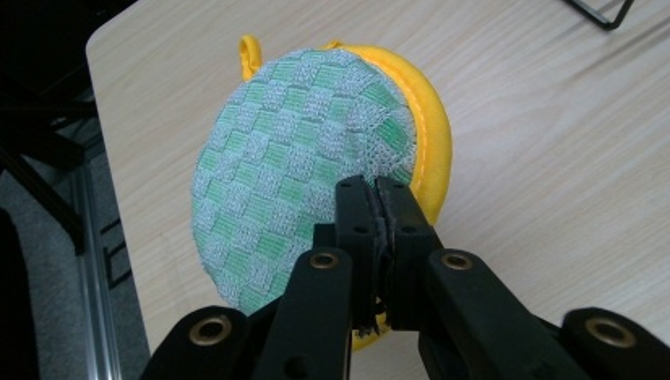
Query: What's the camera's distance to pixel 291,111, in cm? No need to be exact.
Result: 14 cm.
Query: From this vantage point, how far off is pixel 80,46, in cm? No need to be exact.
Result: 132 cm.
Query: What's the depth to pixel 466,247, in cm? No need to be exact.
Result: 20 cm.
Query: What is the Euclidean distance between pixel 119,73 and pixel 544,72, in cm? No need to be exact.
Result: 37 cm.
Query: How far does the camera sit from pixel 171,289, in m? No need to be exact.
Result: 0.25 m.
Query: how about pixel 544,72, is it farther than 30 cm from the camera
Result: No.
